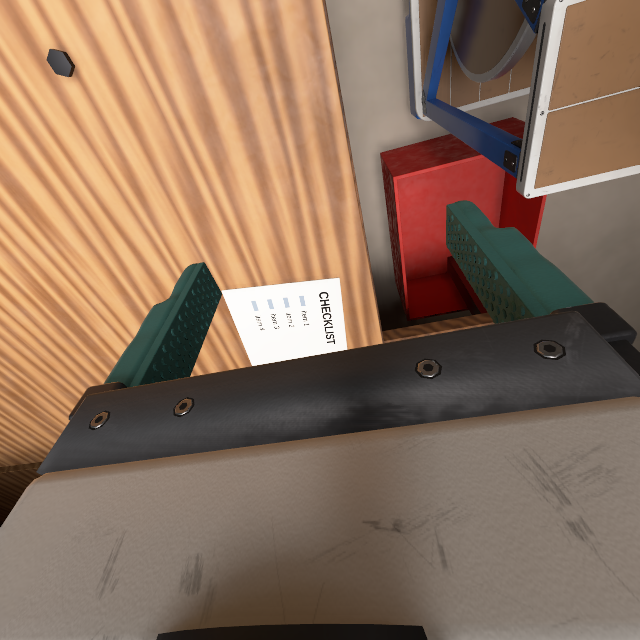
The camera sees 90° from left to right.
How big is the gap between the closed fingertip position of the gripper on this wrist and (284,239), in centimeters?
49.3

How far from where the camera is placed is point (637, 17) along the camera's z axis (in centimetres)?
37.7

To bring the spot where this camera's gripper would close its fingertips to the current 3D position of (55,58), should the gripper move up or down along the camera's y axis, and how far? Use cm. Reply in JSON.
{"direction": "up", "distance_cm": 32.6}

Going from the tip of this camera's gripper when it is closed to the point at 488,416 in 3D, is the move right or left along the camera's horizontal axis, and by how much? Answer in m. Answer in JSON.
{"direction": "right", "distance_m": 0.025}

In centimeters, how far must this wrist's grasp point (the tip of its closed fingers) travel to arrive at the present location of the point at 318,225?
47.6

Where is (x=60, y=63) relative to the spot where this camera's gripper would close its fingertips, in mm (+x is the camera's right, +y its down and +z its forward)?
(-358, -321, 289)

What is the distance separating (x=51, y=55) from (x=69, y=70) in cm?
2.3

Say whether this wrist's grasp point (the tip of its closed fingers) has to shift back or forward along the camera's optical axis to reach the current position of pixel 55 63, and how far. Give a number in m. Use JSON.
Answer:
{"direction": "forward", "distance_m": 0.289}

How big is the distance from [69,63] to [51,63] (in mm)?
24

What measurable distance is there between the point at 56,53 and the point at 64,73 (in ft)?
0.07

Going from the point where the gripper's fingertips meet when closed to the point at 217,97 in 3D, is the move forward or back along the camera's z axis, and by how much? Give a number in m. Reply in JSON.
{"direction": "forward", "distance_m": 0.323}

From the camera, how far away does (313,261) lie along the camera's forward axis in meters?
0.65

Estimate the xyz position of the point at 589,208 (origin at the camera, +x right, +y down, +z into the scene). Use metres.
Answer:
(1.157, -0.479, 1.370)

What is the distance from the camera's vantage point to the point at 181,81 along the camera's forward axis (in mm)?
460

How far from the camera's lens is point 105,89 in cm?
46.6

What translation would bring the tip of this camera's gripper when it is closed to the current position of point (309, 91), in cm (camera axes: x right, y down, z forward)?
(-1.7, -30.3, 31.8)

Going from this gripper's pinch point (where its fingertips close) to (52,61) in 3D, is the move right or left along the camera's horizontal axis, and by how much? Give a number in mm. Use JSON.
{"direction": "left", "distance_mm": 368}

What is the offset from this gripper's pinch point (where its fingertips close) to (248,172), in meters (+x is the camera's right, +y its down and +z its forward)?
(-0.123, -0.219, 0.391)

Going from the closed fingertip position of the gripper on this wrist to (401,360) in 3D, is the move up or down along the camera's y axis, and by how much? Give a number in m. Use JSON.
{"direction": "down", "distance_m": 0.039}

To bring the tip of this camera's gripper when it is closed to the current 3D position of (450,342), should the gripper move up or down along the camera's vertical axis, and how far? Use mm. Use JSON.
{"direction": "down", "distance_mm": 36}
